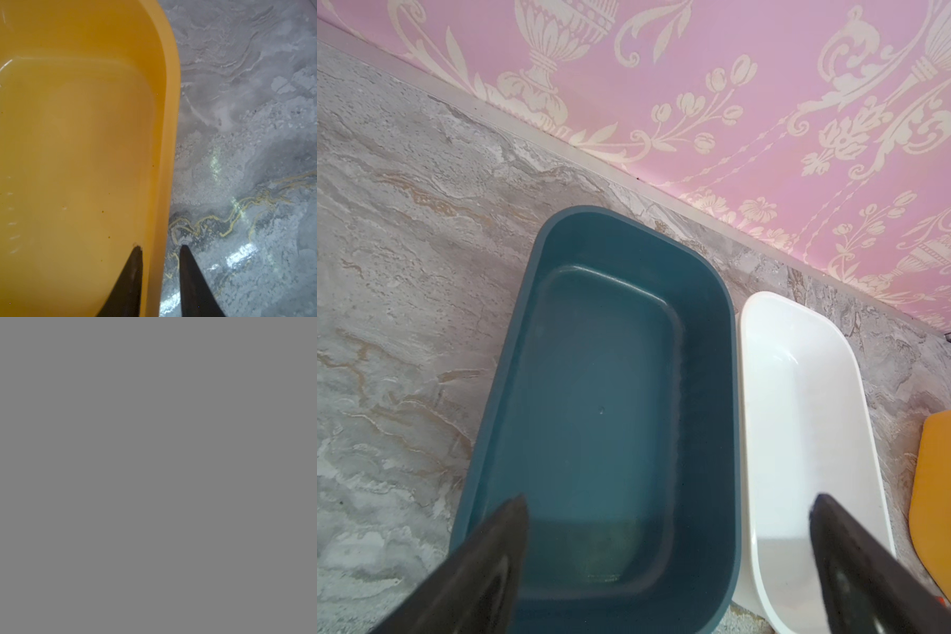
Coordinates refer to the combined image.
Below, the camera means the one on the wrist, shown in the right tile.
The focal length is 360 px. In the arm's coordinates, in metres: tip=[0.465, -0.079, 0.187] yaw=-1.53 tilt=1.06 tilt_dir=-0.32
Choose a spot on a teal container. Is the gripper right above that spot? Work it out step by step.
Teal container: pixel (606, 384)
Going straight down, the gripper lands at: (517, 514)
Gap right in the image ≈ 0.050 m
Gap up in the image ≈ 0.085 m
Image right, in the arm's axes = (cos(yaw), sin(yaw)) = (cos(-1.53), sin(-1.53)) = (0.041, -0.999)
Image up, in the arm's axes = (-sin(yaw), cos(yaw)) = (0.999, 0.041)
Move = gap right * image right + gap up * image up = 0.050 * (0.041, -0.999) + 0.085 * (0.999, 0.041) = (0.087, -0.046) m
Goal = tip + move = (0.465, -0.079) + (0.087, -0.046) = (0.552, -0.125) m
Distance to move = sqrt(0.087^2 + (-0.046)^2) = 0.098 m
Lined up (within 0.02 m)? 0.098 >= 0.02, so no
